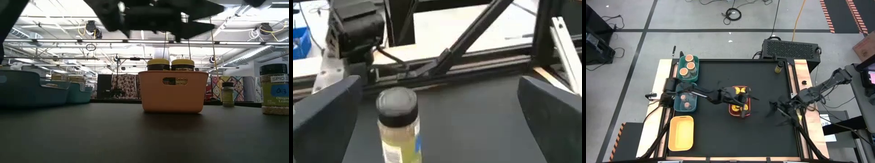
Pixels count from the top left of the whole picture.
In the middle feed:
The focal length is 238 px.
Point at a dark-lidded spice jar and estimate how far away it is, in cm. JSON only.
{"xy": [398, 130], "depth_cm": 24.1}
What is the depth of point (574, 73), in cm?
40.7
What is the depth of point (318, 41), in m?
2.55
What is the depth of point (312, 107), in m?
0.07
